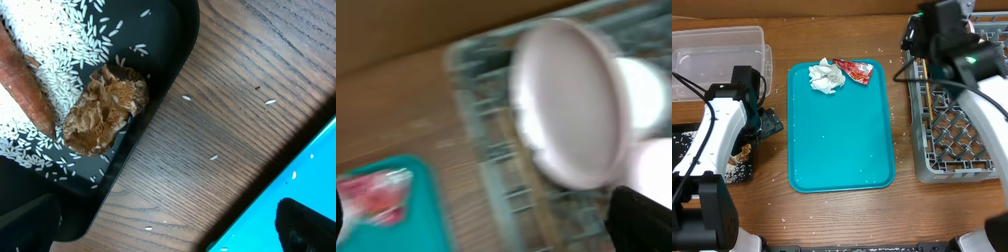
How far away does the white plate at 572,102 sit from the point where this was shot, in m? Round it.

Approximately 0.31 m

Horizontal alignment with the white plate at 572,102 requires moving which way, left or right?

Right

